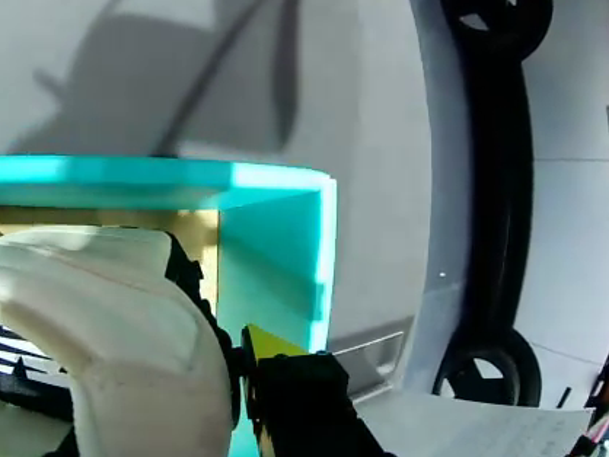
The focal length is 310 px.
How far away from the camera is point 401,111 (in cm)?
34.5

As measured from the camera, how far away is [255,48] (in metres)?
0.24

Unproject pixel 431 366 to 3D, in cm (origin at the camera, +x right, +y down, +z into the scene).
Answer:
(95.7, 96.0, 191.9)

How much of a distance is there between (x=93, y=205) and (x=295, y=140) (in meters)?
0.18

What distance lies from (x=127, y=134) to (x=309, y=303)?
0.18m

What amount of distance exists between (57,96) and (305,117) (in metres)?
0.21

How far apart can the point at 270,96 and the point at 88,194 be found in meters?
0.19

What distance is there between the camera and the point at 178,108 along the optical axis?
21.1 centimetres

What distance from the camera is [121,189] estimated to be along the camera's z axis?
98 mm

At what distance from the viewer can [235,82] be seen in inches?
9.19

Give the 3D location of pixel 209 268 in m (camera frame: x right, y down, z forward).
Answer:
(-0.075, 0.032, 0.235)

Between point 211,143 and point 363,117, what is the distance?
16.8 centimetres

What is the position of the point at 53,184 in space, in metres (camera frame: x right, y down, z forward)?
(-0.077, -0.014, 0.072)

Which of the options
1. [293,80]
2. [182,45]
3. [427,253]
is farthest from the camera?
[427,253]

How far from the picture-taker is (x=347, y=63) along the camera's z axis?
0.971 feet

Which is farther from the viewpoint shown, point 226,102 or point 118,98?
point 226,102

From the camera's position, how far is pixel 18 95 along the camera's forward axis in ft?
0.46

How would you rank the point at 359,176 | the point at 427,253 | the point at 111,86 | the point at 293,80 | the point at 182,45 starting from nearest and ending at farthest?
the point at 111,86 → the point at 182,45 → the point at 293,80 → the point at 359,176 → the point at 427,253

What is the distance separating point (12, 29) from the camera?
0.398 feet

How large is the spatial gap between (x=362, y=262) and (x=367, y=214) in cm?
5.1

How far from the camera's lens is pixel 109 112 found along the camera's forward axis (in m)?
0.18

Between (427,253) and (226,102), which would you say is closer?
(226,102)

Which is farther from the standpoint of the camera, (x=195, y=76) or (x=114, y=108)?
(x=195, y=76)
